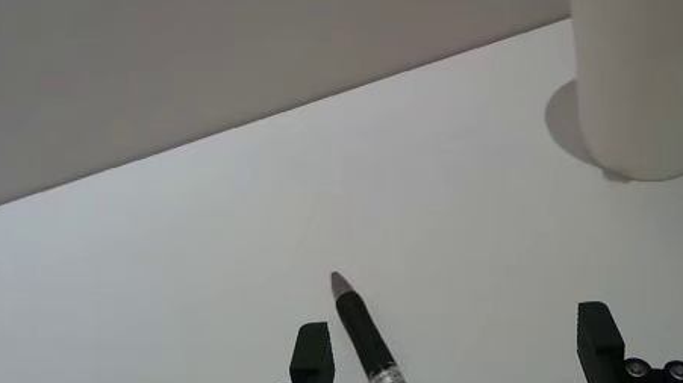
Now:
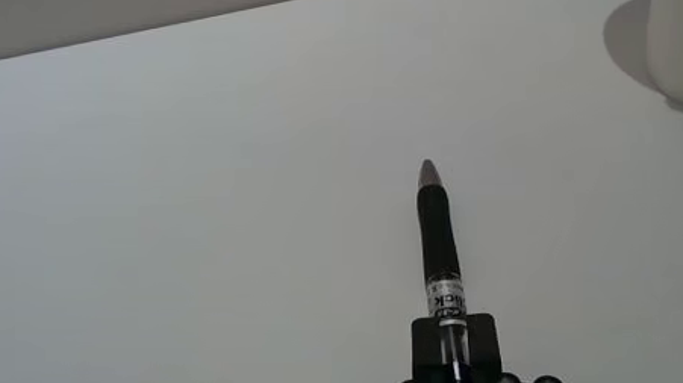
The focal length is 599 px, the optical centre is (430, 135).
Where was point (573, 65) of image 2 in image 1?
[520, 150]
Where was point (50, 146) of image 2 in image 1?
[63, 279]
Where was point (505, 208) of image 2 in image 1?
[470, 289]
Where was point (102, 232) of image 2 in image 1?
[116, 354]
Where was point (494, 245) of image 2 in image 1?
[463, 325]
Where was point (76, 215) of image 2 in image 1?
[92, 342]
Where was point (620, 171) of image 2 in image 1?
[567, 243]
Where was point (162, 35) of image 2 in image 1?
[154, 163]
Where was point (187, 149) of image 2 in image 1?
[185, 268]
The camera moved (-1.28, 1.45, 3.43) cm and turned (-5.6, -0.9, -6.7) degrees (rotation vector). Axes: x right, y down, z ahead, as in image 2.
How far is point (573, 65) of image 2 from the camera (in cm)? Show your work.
Same point in image 1: (520, 150)
Lens distortion: small
Without the rotation = (520, 150) rotated by (5.6, 0.9, 6.7) degrees = (531, 102)
Parallax in x = 531 − 573 = -42 px
Pixels from centre = 531 − 430 = 101 px
Depth = (focal length × move right − pixels from centre × move ahead) / parallax = (599 × (-1.28) − 101 × 3.43) / (-42) = (-766.72 − 346.43) / (-42) = -1113.15 / (-42) = 26.5 cm
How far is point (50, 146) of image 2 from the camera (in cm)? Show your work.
Same point in image 1: (63, 279)
Lens distortion: small
Without the rotation = (63, 279) rotated by (5.6, 0.9, 6.7) degrees = (71, 176)
Parallax in y = 176 − 146 = 30 px
Pixels from centre = 176 − 135 = 41 px
Depth = (focal length × move down − pixels from centre × move ahead) / parallax = (599 × 1.45 − 41 × 3.43) / 30 = (868.55 − 140.63) / 30 = 727.92 / 30 = 24.3 cm
